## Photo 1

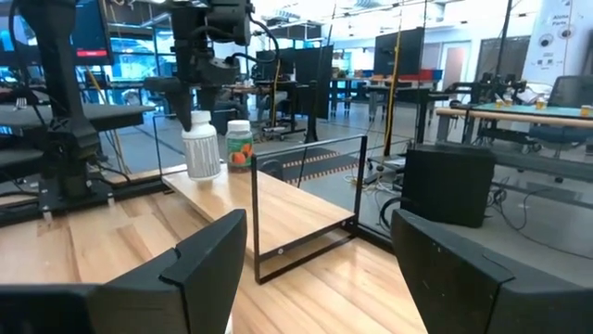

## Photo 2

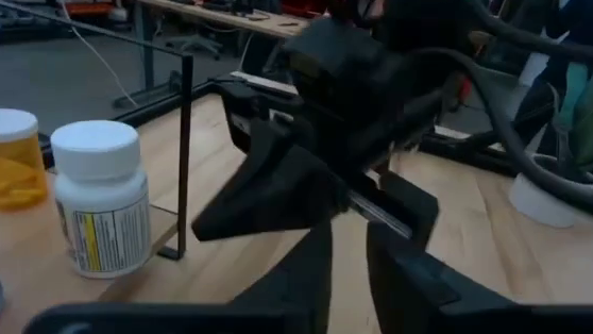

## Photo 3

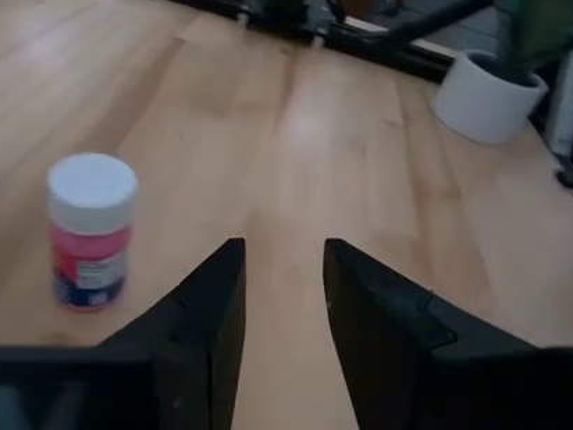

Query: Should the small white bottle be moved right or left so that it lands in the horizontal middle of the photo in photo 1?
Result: right
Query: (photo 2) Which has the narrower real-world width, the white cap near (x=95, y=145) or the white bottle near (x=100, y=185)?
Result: the white cap
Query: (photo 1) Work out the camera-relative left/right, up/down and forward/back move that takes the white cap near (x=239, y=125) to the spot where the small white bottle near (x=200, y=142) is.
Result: left by 0.052 meters, down by 0.048 meters and back by 0.117 meters
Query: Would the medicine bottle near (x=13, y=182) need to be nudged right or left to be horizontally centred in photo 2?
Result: right
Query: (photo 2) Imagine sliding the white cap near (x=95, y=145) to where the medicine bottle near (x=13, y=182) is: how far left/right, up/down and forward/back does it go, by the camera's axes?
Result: left by 0.101 meters, down by 0.021 meters and forward by 0.060 meters
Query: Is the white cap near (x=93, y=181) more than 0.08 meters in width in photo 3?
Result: no
